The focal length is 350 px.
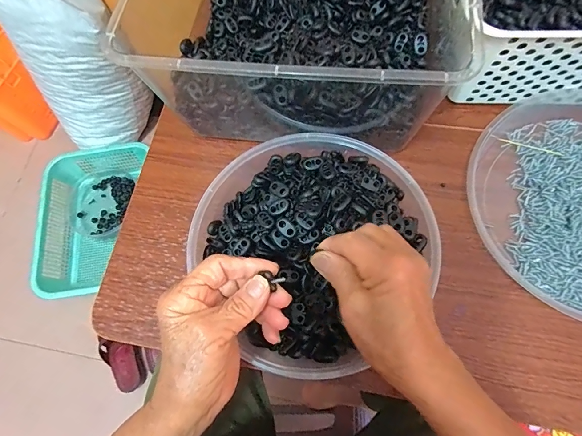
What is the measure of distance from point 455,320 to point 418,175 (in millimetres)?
155

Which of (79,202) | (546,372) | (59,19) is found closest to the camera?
(546,372)

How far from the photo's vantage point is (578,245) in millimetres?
323

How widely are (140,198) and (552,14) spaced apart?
45.4 cm

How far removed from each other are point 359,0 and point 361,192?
0.820 ft

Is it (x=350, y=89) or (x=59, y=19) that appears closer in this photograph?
(x=350, y=89)

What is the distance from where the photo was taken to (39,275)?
861mm

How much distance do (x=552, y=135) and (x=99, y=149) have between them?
1.052 metres

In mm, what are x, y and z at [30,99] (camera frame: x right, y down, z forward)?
(-786, -358, 1051)

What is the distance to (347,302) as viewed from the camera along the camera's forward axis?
232 millimetres

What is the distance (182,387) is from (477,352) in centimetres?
26.2

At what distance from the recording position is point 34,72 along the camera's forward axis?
82.6 cm

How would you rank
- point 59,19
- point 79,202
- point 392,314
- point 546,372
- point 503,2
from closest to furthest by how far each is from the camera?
point 392,314 → point 546,372 → point 503,2 → point 59,19 → point 79,202

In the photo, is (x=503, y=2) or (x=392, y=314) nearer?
(x=392, y=314)

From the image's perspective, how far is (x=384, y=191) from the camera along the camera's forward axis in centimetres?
33.5

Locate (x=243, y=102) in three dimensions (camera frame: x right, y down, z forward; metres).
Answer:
(-0.046, -0.111, 0.337)

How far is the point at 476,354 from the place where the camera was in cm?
32.1

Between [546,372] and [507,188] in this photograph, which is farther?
[507,188]

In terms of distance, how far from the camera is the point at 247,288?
25.7cm

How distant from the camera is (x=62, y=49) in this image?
755mm

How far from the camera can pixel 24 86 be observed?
3.320 feet

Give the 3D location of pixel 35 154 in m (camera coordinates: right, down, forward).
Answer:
(-0.837, -0.209, 1.142)

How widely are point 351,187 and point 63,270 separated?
0.909m
